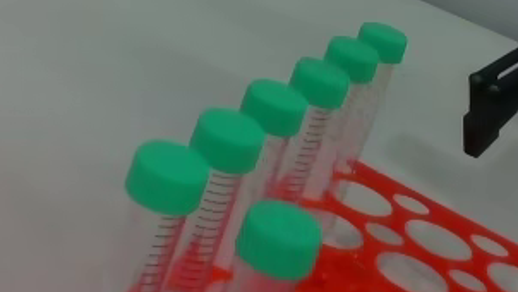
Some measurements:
Determine the physical width of the round green cap @ (227, 136). Answer in millimeters. Roughly is fine. roughly 20 mm
